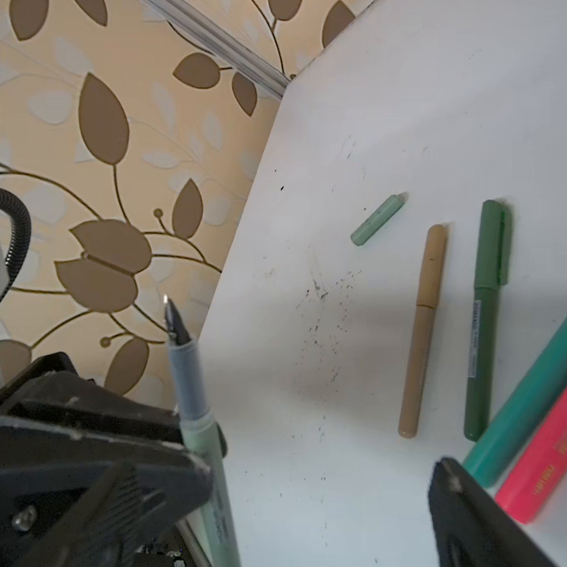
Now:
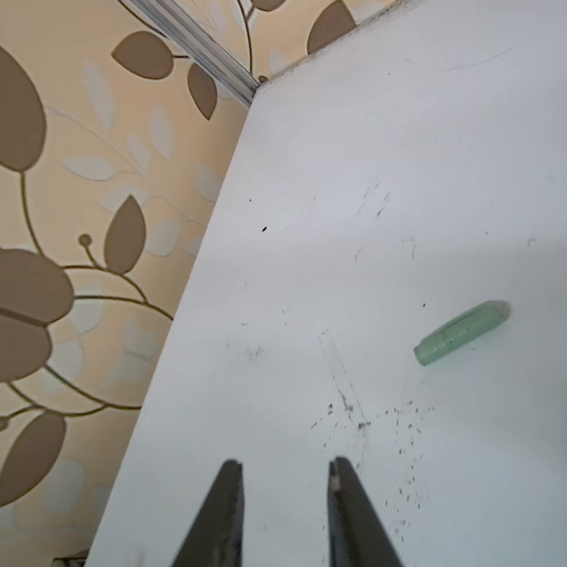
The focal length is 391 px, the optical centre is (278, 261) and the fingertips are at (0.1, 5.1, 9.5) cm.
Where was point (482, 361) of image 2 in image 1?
[389, 234]
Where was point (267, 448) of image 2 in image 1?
[271, 330]
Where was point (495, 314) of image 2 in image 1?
[397, 200]
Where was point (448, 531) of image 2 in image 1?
[358, 339]
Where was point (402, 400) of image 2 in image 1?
[345, 272]
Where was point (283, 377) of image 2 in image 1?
[284, 283]
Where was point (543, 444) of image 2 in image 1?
[412, 274]
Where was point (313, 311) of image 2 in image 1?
[304, 235]
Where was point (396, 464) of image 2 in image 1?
[338, 311]
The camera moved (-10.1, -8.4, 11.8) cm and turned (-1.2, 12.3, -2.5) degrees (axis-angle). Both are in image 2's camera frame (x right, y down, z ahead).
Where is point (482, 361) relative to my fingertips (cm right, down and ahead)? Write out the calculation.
Match in image 1: (389, 234)
Lens distortion: small
With the camera's turn undone = (389, 234) rotated by (1.2, -12.3, 2.5) degrees = (304, 230)
Shift in x = 304 − 482 = -178 px
Pixels from centre = 304 − 278 = 26 px
Depth = (focal length × move right − pixels from centre × move ahead) / shift = (391 × (-10.1) − 26 × 11.8) / (-178) = (-3949.1 − 306.8) / (-178) = -4255.9 / (-178) = 23.9 cm
Right of the camera ≈ 12.4 cm
Down from the camera ≈ 5.7 cm
From the fingertips = (right, down, depth) − fingertips = (12.4, 5.7, 23.9) − (0.1, 5.1, 9.5) = (12.3, 0.6, 14.4) cm
Between the fingers? no
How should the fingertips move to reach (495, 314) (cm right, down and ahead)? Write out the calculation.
Match in image 1: (397, 200)
Lens distortion: small
With the camera's turn undone = (397, 200) rotated by (1.2, -12.3, 2.5) degrees = (312, 198)
Shift in x = 312 − 495 = -183 px
Pixels from centre = 312 − 278 = 34 px
Depth = (focal length × move right − pixels from centre × move ahead) / shift = (391 × (-10.1) − 34 × 11.8) / (-183) = (-3949.1 − 401.2) / (-183) = -4350.3 / (-183) = 23.8 cm
Right of the camera = (x − centre x) × depth / focal length = (495 − 278) × 23.8 / 391 = 13.2 cm
Down from the camera = (y − centre y) × depth / focal length = (314 − 261) × 23.8 / 391 = 3.2 cm
From the fingertips = (right, down, depth) − fingertips = (13.2, 3.2, 23.8) − (0.1, 5.1, 9.5) = (13.1, -1.9, 14.3) cm
Between the fingers? no
